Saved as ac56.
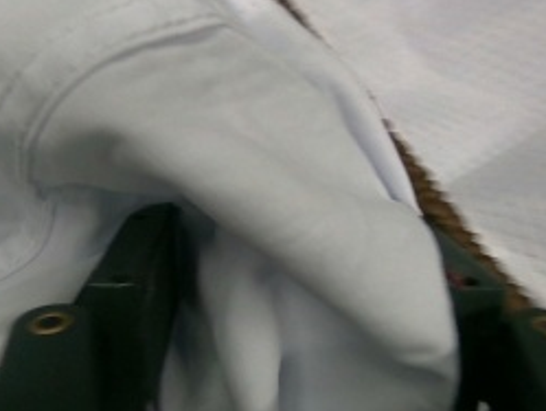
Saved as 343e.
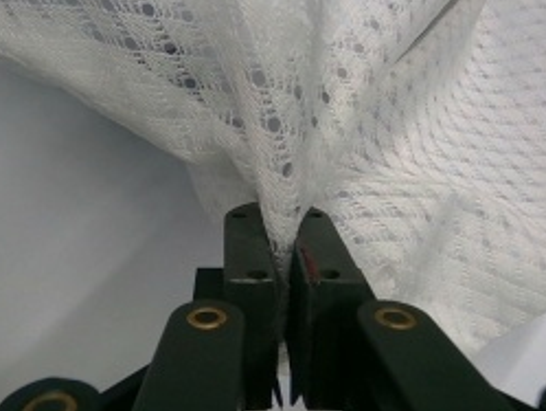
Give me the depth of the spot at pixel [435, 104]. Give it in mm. about 159 mm
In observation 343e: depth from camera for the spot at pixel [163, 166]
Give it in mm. about 150 mm
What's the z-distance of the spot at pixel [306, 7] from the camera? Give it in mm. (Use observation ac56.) about 264 mm
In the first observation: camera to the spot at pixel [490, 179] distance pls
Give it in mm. about 246 mm
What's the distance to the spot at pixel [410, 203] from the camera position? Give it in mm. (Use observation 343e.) about 139 mm
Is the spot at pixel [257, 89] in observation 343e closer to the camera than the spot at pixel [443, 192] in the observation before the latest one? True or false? true
